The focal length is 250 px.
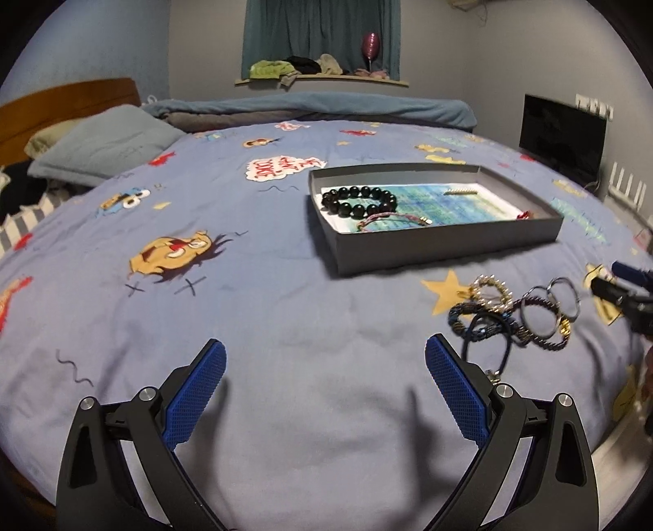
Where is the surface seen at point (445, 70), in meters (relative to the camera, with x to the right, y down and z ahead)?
(1.192, -2.002, 1.722)

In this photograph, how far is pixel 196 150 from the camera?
59.5 cm

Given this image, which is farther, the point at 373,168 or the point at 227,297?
the point at 373,168

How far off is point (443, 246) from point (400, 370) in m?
0.110

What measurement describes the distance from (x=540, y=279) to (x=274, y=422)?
25.1cm

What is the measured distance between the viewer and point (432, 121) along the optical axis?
3.497 feet

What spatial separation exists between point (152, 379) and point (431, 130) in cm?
120.4

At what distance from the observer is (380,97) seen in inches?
42.12

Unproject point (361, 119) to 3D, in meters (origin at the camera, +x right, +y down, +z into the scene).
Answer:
(0.173, -0.738, 1.069)

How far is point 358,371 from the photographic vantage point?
13.3cm

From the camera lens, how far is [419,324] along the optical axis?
15.7 cm

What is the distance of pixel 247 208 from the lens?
0.297 m

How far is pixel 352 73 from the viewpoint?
2052 millimetres

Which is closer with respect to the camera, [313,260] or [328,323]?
[328,323]

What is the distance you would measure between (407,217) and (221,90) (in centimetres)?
236.4

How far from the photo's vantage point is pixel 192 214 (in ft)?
0.942

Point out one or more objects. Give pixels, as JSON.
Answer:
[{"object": "black bead bracelet", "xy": [359, 200]}, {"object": "pink cord bracelet", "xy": [382, 221]}]

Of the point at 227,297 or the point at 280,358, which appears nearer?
the point at 280,358
